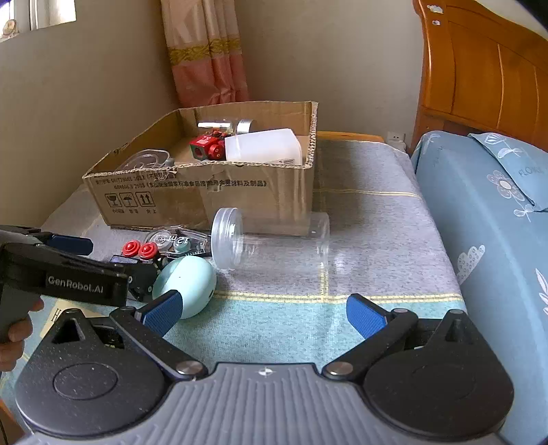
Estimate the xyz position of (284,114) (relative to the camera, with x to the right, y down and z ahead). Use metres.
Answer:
(0.032, -0.200, 0.392)

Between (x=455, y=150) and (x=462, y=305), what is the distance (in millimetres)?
710

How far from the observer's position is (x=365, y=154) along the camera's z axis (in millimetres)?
373

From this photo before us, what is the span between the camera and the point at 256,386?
5.1 centimetres

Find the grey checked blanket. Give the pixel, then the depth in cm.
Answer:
(370,219), 26.3 cm

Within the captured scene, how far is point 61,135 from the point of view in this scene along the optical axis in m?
0.37

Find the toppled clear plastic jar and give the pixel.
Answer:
(270,239)

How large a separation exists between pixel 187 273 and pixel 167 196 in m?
0.08

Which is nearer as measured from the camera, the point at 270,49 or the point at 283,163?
the point at 283,163

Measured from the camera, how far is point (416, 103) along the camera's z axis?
86.0 cm

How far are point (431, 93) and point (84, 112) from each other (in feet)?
3.48

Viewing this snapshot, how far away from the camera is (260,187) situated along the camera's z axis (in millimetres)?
211

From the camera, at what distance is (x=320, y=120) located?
3.376 ft

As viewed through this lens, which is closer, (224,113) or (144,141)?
(144,141)

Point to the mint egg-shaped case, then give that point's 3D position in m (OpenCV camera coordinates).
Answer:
[188, 284], at (-0.060, 0.038, 0.191)

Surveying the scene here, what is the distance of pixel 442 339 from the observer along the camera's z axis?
62 mm

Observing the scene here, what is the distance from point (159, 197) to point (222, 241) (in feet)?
0.31

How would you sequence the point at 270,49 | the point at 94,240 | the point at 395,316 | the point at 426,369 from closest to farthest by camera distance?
the point at 426,369 < the point at 395,316 < the point at 94,240 < the point at 270,49

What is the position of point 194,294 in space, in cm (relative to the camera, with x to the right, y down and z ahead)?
(-5.4, 4.5, 18.7)

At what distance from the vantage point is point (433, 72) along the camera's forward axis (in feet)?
2.02
